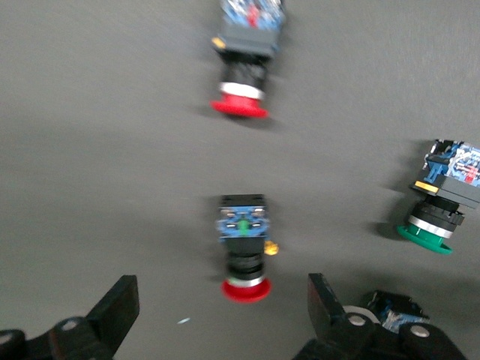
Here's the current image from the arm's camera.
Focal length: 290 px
Would a robot that believes the green button near (439,202) is further right than the red button near (244,251) in this view be mistaken?
Answer: no
Suppose a robot labels objects in order along a horizontal pass, and the green button near (439,202) gets an earlier label than the red button near (244,251). Did it start at the right or left?
Answer: right
